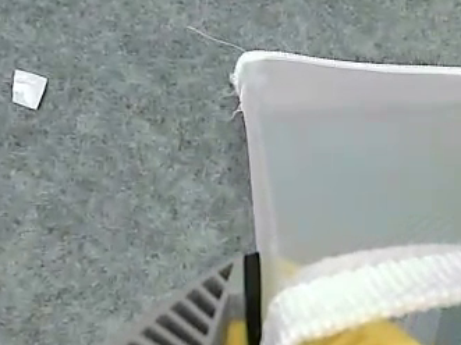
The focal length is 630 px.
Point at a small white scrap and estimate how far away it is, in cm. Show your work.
Location: (29, 86)
Edges: (21, 106), (32, 72)
Size in the image = √((32 - 21)² + (106 - 72)²) = 36 px
True size ≈ 1.5 cm
Distance from the camera = focal length · true size / size in the image = 630 · 1.5 / 36 = 26.2 cm
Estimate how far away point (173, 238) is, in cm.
27.3
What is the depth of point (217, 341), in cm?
10.5
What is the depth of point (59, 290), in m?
0.263
